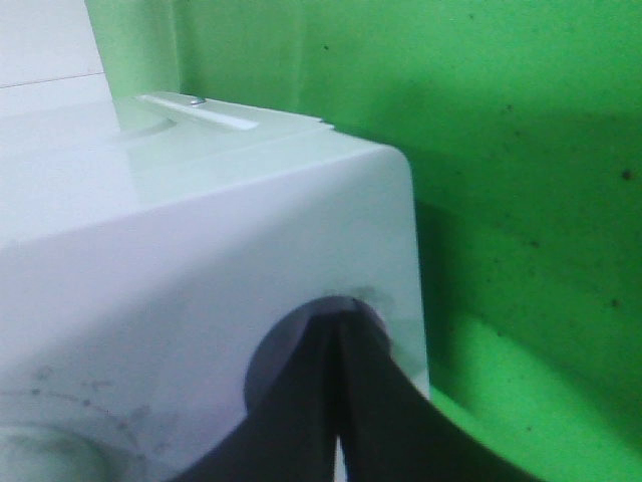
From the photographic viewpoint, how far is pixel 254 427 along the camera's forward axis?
7.4cm

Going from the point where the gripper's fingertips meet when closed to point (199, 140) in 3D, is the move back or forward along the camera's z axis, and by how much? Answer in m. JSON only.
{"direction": "forward", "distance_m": 0.030}

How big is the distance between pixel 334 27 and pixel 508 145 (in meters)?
0.073

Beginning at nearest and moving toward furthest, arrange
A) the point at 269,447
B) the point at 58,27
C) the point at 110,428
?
the point at 269,447 → the point at 110,428 → the point at 58,27

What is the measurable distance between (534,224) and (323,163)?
45 mm

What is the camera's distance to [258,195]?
9.3 cm

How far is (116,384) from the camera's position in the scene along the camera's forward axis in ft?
0.288

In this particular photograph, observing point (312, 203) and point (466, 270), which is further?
point (466, 270)

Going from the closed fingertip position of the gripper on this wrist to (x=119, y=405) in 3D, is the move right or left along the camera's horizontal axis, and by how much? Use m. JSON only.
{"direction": "left", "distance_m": 0.040}

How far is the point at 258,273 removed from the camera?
3.76 inches

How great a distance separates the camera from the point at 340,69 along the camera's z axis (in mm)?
153

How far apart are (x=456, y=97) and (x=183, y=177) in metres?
0.062

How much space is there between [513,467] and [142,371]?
6.2 centimetres

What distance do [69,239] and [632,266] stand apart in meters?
0.094

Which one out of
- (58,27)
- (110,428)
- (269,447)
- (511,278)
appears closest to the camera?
(269,447)

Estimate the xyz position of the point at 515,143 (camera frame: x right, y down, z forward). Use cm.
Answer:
(3.9, -1.6, 10.1)

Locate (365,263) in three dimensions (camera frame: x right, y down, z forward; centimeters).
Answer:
(0.9, 0.9, 10.6)

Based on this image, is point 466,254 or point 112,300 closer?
point 112,300

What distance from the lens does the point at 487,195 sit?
0.369 ft

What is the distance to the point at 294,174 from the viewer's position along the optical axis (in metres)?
0.097

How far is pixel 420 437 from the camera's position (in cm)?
7.0

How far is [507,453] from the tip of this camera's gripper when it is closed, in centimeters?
4.9

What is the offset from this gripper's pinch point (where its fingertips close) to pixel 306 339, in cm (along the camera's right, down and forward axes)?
(-0.8, -1.5, -1.3)

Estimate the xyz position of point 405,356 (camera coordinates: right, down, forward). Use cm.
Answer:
(2.0, 3.1, 11.7)

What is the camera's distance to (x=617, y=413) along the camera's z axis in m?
0.098

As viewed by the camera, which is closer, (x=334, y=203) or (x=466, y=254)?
(x=334, y=203)

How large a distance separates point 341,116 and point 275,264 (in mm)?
77
